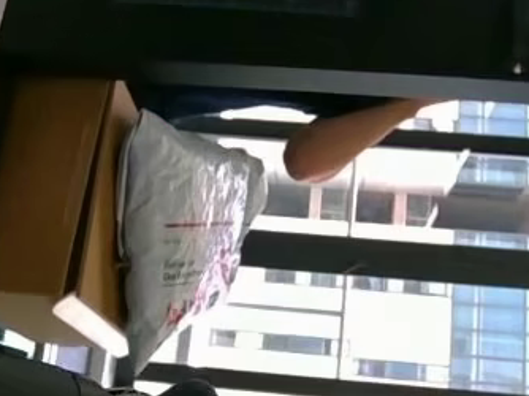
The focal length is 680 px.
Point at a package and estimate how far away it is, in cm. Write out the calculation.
Position in the image: (190, 181)
Opposite edges: (128, 336), (208, 139)
Apparent size = sqrt((208 - 128)**2 + (336 - 139)**2) = 213 px
Physical size ~ 21.6 cm
Depth = focal length * physical size / apparent size = 680 * 21.6 / 213 = 69.0 cm
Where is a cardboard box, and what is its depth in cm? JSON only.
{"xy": [37, 277], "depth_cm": 56.5}
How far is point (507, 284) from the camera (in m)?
3.295
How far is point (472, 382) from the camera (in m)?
3.227
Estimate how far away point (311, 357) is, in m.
3.383
